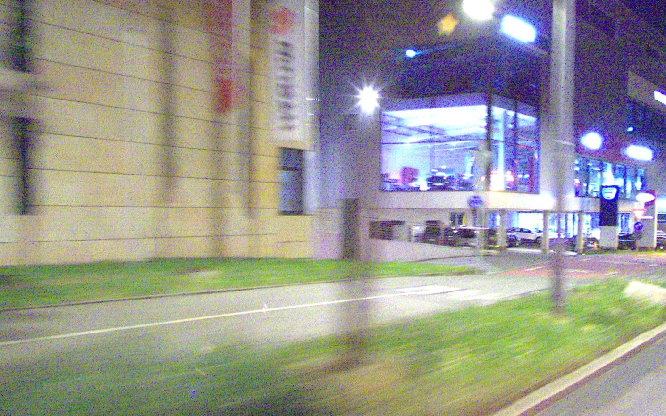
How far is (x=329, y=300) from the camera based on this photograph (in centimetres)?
821

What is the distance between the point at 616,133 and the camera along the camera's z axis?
1590 inches

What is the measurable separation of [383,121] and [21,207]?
35.0 ft

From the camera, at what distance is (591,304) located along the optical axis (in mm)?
8056

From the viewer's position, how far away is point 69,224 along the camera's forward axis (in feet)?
37.0

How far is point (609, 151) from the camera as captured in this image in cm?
3931

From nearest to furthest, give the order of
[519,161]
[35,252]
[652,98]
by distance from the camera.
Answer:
1. [35,252]
2. [519,161]
3. [652,98]

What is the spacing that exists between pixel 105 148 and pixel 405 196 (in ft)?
65.8

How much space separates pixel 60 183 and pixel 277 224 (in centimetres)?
701

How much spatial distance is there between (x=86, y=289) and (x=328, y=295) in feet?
13.8

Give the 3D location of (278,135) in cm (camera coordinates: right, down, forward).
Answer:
(-159, -200, 1344)

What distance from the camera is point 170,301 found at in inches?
289

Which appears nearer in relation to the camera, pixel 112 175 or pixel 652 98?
pixel 112 175

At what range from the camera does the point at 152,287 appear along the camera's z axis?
7971mm

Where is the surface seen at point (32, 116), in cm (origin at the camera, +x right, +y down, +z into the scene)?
(-724, -214, 1070)

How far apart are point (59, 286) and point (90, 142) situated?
5.79 metres

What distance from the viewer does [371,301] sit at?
8.31 metres

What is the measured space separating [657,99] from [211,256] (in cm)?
4969

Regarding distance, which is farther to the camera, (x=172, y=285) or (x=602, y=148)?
(x=602, y=148)

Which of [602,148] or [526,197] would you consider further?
[602,148]

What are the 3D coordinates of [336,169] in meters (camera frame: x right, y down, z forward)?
(0.14, -2.38, 30.23)

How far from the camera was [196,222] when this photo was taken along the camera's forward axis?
13.8m

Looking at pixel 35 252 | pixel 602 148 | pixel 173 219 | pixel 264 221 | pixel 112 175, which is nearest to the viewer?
pixel 35 252
